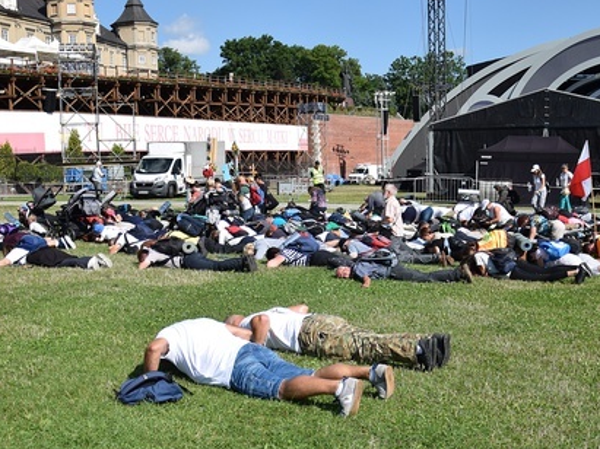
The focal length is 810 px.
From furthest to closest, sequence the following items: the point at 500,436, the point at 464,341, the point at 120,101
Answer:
the point at 120,101, the point at 464,341, the point at 500,436

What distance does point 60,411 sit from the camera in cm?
556

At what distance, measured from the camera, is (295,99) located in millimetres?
79450

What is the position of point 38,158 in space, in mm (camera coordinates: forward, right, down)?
(53574, -17128, -4330)

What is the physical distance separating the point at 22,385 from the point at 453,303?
201 inches

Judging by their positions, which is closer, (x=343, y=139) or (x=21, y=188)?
(x=21, y=188)

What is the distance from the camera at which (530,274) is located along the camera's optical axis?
443 inches

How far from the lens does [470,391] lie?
598cm

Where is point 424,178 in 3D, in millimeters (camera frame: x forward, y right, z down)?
(37417, 5680, -2089)

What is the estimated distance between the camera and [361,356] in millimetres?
6730

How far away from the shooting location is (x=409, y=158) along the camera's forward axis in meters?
50.1

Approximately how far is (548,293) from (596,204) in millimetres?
22616

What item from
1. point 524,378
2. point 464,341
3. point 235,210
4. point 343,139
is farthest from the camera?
point 343,139

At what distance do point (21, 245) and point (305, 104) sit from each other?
60.3 m

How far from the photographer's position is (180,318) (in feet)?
28.0

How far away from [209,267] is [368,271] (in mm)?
2537

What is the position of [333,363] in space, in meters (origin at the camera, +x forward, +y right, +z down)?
(6.42, 0.27, 1.11)

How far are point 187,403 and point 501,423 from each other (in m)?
2.17

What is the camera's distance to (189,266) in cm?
1248

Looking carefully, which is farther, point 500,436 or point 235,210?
point 235,210

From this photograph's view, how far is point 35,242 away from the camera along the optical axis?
13.0 m

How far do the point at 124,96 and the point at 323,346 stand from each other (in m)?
58.0

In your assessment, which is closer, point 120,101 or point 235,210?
point 235,210
